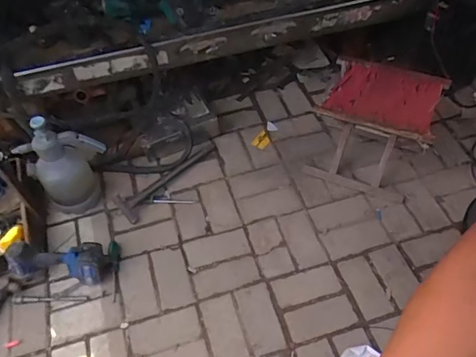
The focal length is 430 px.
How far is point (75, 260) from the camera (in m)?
1.15
